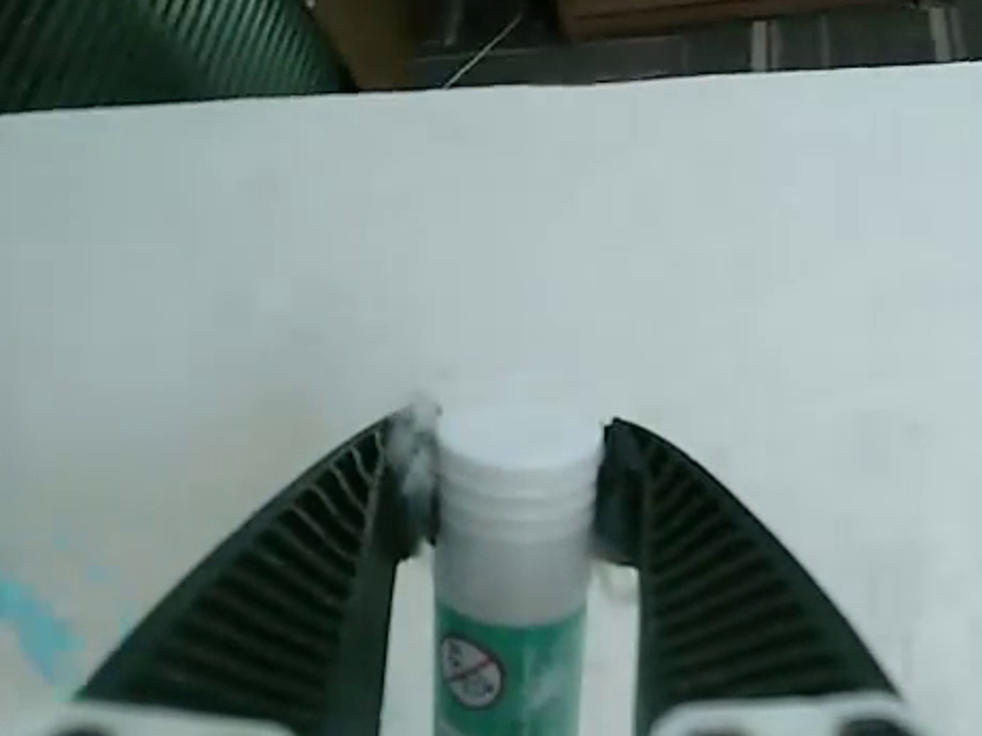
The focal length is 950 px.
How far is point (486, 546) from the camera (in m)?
0.123
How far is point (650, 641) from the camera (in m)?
0.093
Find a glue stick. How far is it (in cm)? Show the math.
Pixel: (516, 469)
Opposite edges: (436, 613), (583, 615)
Apparent span = √((583 - 436)² + (615 - 613)²) = 147 px
True span ≈ 2.0 cm
Distance = focal length × true span / apparent span = 950 × 2.0 / 147 = 12.9 cm
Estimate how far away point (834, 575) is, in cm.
34.0
